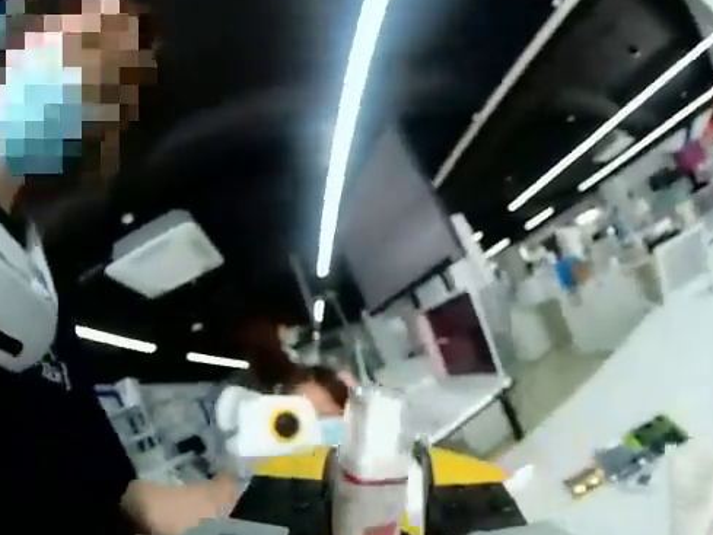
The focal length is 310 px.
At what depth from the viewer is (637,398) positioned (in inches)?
15.00

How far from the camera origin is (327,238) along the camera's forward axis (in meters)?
3.972

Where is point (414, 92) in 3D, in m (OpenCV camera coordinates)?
(0.486, -1.603, 2.447)

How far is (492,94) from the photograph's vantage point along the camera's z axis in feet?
8.579

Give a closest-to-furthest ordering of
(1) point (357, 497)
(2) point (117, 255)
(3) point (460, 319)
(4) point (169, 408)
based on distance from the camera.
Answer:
(1) point (357, 497) → (3) point (460, 319) → (2) point (117, 255) → (4) point (169, 408)

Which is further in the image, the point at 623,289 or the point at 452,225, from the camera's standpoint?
the point at 623,289

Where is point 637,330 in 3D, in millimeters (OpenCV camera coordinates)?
(911, 168, 679)

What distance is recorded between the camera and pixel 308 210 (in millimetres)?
3422

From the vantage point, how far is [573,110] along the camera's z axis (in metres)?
2.894

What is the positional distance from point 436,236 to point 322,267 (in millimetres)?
4267

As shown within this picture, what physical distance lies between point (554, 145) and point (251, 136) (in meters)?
3.999

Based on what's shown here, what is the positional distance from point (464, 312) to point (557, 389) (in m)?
2.266

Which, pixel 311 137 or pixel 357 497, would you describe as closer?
pixel 357 497

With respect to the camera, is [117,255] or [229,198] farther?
[229,198]

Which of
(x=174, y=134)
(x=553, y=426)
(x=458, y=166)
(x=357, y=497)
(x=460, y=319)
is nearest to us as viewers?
(x=357, y=497)

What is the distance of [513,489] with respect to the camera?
1.250 feet

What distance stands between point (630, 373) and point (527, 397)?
7.679 feet

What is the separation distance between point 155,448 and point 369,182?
5.225 m

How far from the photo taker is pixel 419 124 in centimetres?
286.8

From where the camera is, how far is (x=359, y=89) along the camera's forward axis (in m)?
1.813

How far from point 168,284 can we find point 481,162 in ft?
13.229

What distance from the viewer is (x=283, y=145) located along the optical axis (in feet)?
7.964

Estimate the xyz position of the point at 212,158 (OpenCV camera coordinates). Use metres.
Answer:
(-1.166, -0.910, 2.203)
